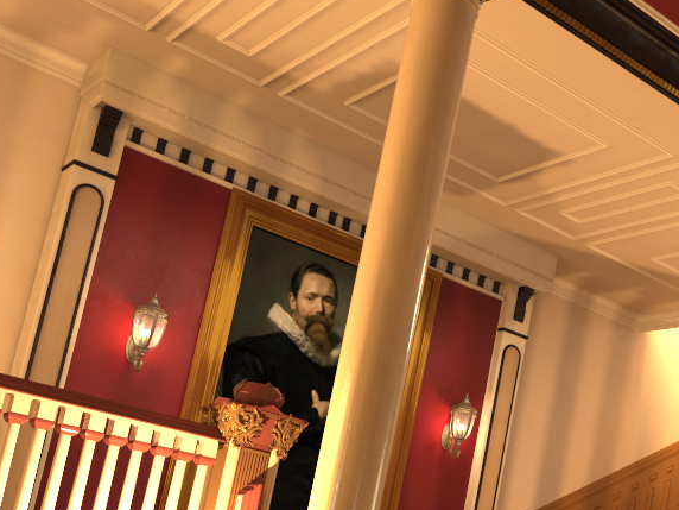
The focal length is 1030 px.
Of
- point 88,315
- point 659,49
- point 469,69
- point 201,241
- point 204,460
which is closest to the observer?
point 204,460

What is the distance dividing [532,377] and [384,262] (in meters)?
7.50

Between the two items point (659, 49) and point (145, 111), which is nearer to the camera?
point (659, 49)

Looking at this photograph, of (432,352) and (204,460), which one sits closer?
(204,460)

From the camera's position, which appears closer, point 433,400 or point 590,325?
point 433,400

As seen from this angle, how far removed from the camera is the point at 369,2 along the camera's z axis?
7.98 metres

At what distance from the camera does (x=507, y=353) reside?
11.8 meters

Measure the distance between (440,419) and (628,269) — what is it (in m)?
2.85

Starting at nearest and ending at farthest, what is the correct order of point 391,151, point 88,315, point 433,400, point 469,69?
point 391,151 < point 469,69 < point 88,315 < point 433,400

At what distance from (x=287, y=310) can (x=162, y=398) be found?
5.06ft

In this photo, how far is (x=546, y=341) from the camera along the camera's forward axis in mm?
12581

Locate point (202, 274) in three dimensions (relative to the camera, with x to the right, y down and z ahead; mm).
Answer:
(-1259, 204, 10162)

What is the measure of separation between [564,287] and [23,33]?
6552mm

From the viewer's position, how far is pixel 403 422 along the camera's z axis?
36.0ft

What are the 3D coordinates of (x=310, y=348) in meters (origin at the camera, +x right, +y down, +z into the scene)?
(-0.28, 0.94, 10.59)

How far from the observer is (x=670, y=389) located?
44.7ft

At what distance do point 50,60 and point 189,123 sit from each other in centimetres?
127

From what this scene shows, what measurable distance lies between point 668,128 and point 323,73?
291 centimetres

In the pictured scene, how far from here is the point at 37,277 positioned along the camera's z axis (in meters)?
9.54

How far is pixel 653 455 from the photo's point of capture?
13.3 m

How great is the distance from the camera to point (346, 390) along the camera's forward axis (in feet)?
16.9

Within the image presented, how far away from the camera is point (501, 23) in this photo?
7766mm

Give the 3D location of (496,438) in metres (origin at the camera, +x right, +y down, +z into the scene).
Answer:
(1.78, 2.04, 11.51)
